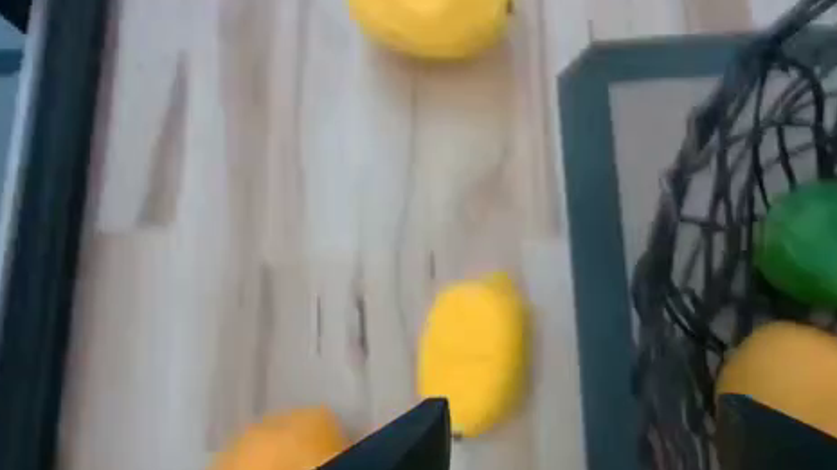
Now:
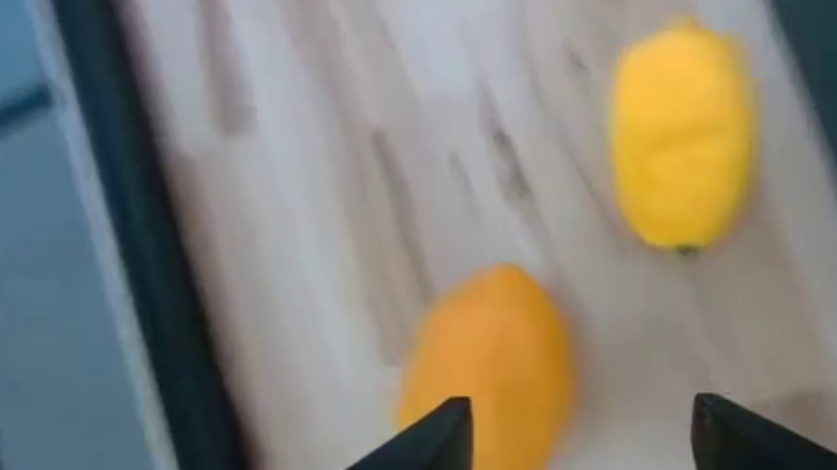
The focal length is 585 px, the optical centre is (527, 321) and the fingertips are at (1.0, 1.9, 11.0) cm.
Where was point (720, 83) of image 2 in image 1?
[504, 336]
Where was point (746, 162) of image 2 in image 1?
[507, 389]
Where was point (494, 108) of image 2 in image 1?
[362, 281]
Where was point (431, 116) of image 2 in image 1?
[313, 270]
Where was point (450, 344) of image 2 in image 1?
[250, 460]
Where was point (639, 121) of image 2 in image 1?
[441, 340]
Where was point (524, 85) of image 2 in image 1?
[389, 273]
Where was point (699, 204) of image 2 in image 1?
[466, 409]
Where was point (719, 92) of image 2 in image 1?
[499, 339]
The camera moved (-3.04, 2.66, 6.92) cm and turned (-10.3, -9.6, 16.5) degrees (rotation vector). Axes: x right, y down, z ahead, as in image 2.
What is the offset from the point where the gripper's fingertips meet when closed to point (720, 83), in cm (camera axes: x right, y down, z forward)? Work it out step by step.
Same point in image 1: (504, 336)
Lens distortion: small
With the camera's turn undone = (504, 336) rotated by (10.3, 9.6, -16.5) degrees = (592, 223)
Shift in y = 223 - 83 = 140 px
Pixels from centre = 223 - 321 = -98 px
Depth = (focal length * move down - pixels from centre * move ahead) / shift = (585 * 2.66 - (-98) * 6.92) / 140 = (1556.1 - (-678.16)) / 140 = 2234.26 / 140 = 16.0 cm
Right of the camera = (x - centre x) * depth / focal length = (720 - 527) * 16.0 / 585 = 5.3 cm
Down from the camera = (y - centre y) * depth / focal length = (83 - 321) * 16.0 / 585 = -6.5 cm
Offset = (right, down, depth) - fingertips = (5.3, -6.5, 16.0) - (1.0, 1.9, 11.0) = (4.3, -8.4, 5.0) cm
Would the fingertips close on that exact spot? no
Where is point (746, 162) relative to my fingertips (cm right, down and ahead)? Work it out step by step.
Same point in image 1: (507, 389)
Lens distortion: small
With the camera's turn undone = (507, 389) rotated by (10.3, 9.6, -16.5) degrees = (609, 274)
Shift in x = 609 - 746 = -137 px
Pixels from centre = 609 - 527 = 82 px
Depth = (focal length * move right - pixels from centre * move ahead) / shift = (585 * (-3.04) - 82 * 6.92) / (-137) = (-1778.4 - 567.44) / (-137) = -2345.84 / (-137) = 17.1 cm
Right of the camera = (x - centre x) * depth / focal length = (746 - 527) * 17.1 / 585 = 6.4 cm
Down from the camera = (y - centre y) * depth / focal length = (162 - 321) * 17.1 / 585 = -4.6 cm
Offset = (right, down, depth) - fingertips = (6.4, -4.6, 17.1) - (1.0, 1.9, 11.0) = (5.4, -6.5, 6.1) cm
Would the fingertips close on that exact spot? no
